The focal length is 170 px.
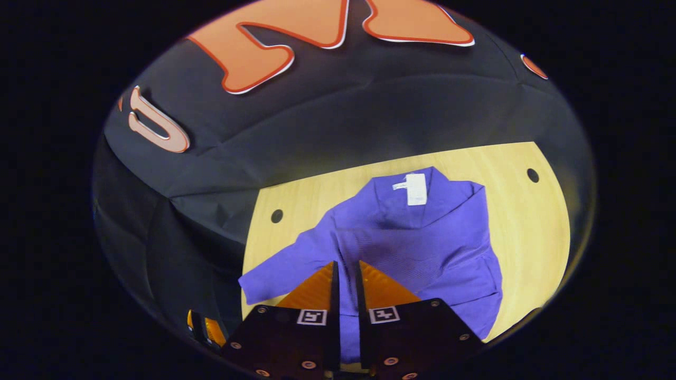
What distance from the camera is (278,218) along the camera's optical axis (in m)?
0.55

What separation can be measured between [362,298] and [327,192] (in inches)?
17.73

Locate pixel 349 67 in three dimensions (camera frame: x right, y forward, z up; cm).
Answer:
(1.3, 16.6, 19.3)

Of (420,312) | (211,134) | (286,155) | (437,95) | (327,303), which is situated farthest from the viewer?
(286,155)

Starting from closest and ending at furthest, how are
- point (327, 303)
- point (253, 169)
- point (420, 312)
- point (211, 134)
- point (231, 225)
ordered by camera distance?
point (420, 312)
point (327, 303)
point (211, 134)
point (253, 169)
point (231, 225)

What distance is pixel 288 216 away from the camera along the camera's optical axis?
21.17 inches

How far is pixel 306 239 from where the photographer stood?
45.6 centimetres

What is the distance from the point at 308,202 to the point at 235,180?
0.876 feet

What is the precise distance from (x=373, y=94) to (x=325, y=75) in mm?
84

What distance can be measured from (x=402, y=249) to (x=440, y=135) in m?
0.32

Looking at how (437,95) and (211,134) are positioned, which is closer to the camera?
(437,95)

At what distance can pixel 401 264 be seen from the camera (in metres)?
0.32

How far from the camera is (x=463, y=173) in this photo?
0.38m

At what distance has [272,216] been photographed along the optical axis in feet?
1.85

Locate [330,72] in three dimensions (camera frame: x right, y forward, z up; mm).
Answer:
(-13, 173, 189)

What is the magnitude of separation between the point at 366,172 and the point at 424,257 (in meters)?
0.32

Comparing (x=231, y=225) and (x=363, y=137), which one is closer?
(x=363, y=137)

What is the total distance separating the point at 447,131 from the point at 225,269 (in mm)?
1190

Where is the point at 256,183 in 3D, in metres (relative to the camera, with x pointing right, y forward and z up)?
(-0.295, 0.556, 0.046)

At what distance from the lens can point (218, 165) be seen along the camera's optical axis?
38.3 centimetres

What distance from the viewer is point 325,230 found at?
1.463 ft

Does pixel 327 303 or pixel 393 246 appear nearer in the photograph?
pixel 327 303

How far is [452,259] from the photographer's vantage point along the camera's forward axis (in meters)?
0.27
